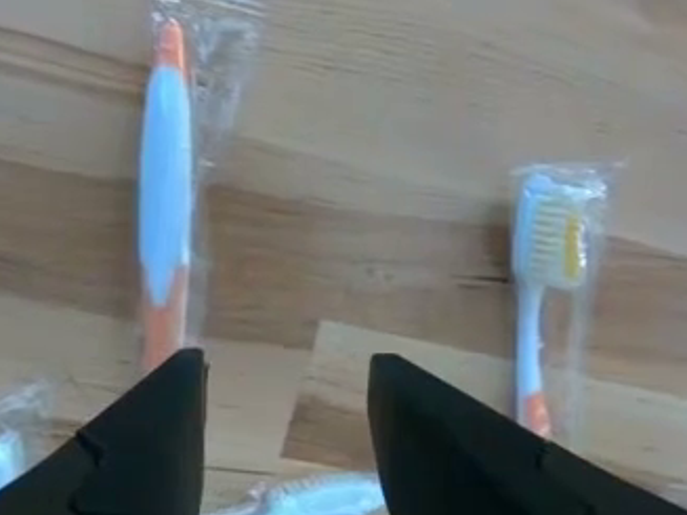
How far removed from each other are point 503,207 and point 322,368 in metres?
0.07

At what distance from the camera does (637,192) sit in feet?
0.73

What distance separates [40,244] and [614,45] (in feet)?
0.56

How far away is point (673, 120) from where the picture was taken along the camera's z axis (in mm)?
223

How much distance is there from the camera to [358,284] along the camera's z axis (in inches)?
7.89

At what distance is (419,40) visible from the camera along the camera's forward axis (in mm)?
193

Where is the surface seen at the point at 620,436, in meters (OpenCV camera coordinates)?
(0.088, 0.058, 0.239)

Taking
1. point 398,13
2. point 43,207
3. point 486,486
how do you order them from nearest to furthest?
point 486,486 → point 43,207 → point 398,13

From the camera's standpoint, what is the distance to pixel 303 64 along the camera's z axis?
184 millimetres

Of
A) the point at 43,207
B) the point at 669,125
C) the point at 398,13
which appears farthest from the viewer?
the point at 669,125

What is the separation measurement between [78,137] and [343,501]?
13.4 centimetres

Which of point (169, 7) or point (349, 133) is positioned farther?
point (349, 133)

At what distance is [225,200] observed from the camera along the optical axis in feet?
0.60

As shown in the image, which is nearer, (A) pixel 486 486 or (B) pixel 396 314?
(A) pixel 486 486

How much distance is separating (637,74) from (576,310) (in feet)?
0.23

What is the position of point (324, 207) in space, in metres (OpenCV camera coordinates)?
(-0.006, -0.014, 0.193)

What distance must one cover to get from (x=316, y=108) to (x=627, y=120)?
95 mm

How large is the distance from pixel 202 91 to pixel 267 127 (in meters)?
0.02

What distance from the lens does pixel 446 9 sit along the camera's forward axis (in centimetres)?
19.4

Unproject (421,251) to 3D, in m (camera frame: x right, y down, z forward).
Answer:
(0.021, -0.002, 0.205)

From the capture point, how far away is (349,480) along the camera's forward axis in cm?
21.1

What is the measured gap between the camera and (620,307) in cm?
22.9

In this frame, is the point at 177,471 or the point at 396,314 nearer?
the point at 177,471
